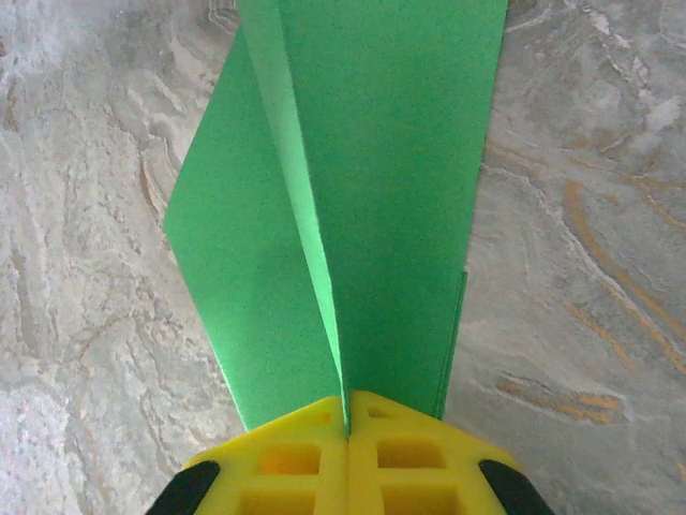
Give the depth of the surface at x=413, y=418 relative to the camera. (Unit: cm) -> approx. 7.8 centimetres
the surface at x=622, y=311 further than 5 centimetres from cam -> yes
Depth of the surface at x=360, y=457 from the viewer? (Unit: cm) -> approx. 6.5 centimetres
